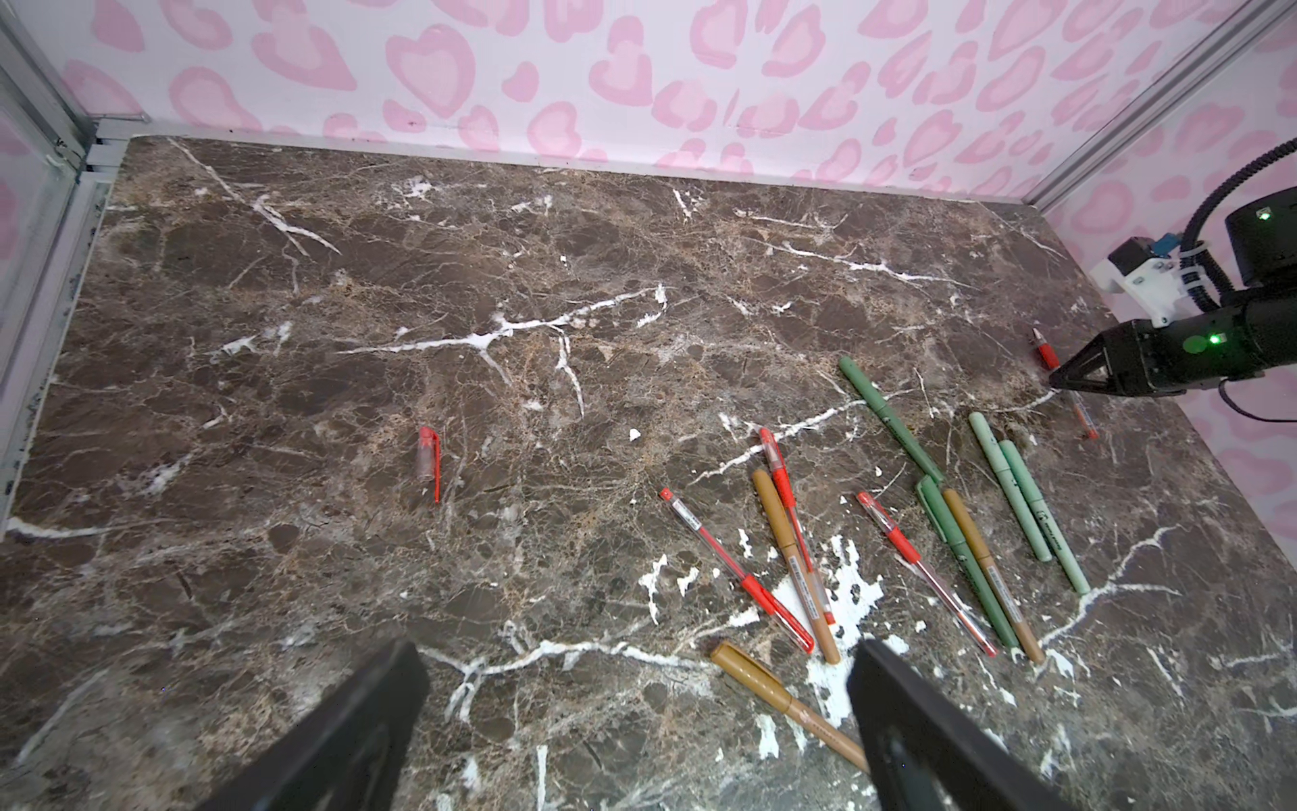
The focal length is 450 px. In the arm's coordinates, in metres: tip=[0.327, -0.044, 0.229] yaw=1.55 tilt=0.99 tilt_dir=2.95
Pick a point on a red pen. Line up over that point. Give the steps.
Red pen: at (772, 606)
Spot straight below the gripper: (538, 670)
Gap right in the image ≈ 0.163 m
Gap up in the image ≈ 0.036 m
Image right, in the arm's axes = (cos(yaw), sin(yaw)) = (cos(1.55), sin(1.55)) = (0.021, 1.000)
Image up, in the arm's axes = (-sin(yaw), cos(yaw)) = (-1.000, 0.021)
Move = gap right * image right + gap up * image up = 0.163 * (0.021, 1.000) + 0.036 * (-1.000, 0.021) = (-0.033, 0.164) m
Goal = tip + move = (0.327, -0.044) + (-0.033, 0.164) = (0.294, 0.120) m
Distance to move = sqrt((-0.033)^2 + 0.164^2) = 0.167 m
Lined up before the move (within 0.02 m)? 0.167 >= 0.02, so no
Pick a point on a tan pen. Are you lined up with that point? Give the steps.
Tan pen: at (777, 516)
Spot straight below the gripper: (538, 670)
Gap right in the image ≈ 0.176 m
Gap up in the image ≈ 0.098 m
Image right, in the arm's axes = (cos(yaw), sin(yaw)) = (cos(1.55), sin(1.55)) = (0.021, 1.000)
Image up, in the arm's axes = (-sin(yaw), cos(yaw)) = (-1.000, 0.021)
Move = gap right * image right + gap up * image up = 0.176 * (0.021, 1.000) + 0.098 * (-1.000, 0.021) = (-0.094, 0.178) m
Goal = tip + move = (0.327, -0.044) + (-0.094, 0.178) = (0.233, 0.134) m
Distance to move = sqrt((-0.094)^2 + 0.178^2) = 0.201 m
Lined up (within 0.02 m)? 0.201 >= 0.02, so no
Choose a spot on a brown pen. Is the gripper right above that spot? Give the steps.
Brown pen: at (970, 530)
Spot straight below the gripper: (538, 670)
Gap right in the image ≈ 0.366 m
Gap up in the image ≈ 0.097 m
Image right, in the arm's axes = (cos(yaw), sin(yaw)) = (cos(1.55), sin(1.55)) = (0.021, 1.000)
Image up, in the arm's axes = (-sin(yaw), cos(yaw)) = (-1.000, 0.021)
Move = gap right * image right + gap up * image up = 0.366 * (0.021, 1.000) + 0.097 * (-1.000, 0.021) = (-0.089, 0.368) m
Goal = tip + move = (0.327, -0.044) + (-0.089, 0.368) = (0.238, 0.324) m
Distance to move = sqrt((-0.089)^2 + 0.368^2) = 0.379 m
Lined up (within 0.02 m)? 0.379 >= 0.02, so no
